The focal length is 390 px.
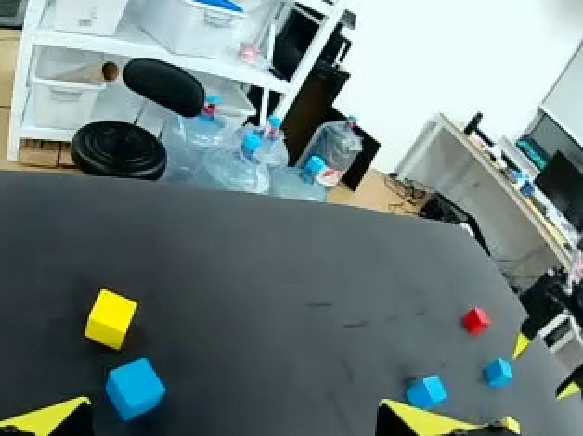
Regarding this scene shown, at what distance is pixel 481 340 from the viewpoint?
0.574m

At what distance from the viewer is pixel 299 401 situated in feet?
1.046

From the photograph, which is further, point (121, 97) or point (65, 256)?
point (121, 97)

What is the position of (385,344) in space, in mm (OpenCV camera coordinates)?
(115, 146, 439)

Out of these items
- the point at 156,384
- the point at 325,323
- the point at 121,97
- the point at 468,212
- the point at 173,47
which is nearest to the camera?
the point at 156,384

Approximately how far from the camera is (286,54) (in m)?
1.792

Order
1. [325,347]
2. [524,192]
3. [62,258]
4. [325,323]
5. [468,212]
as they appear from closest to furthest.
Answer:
1. [62,258]
2. [325,347]
3. [325,323]
4. [524,192]
5. [468,212]

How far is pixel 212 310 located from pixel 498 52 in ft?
9.692

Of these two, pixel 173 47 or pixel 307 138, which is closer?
pixel 173 47

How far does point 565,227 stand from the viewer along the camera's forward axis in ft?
7.594

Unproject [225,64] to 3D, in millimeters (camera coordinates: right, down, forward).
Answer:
(-242, -617, 1455)

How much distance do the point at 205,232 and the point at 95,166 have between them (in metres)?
0.760

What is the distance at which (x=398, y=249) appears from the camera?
0.636 meters

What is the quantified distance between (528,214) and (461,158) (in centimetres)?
102.0

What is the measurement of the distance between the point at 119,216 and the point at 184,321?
0.135 m

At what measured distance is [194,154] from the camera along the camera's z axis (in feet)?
4.385

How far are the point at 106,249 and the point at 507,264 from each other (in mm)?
3209

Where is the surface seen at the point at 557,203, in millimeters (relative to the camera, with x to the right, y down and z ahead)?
(1950, -167, 2366)

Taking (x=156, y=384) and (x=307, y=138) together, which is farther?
(x=307, y=138)

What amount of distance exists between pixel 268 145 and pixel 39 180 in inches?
46.36

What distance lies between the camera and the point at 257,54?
1710 mm

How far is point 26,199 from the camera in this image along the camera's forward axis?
0.321 metres

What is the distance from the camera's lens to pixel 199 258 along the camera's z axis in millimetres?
388
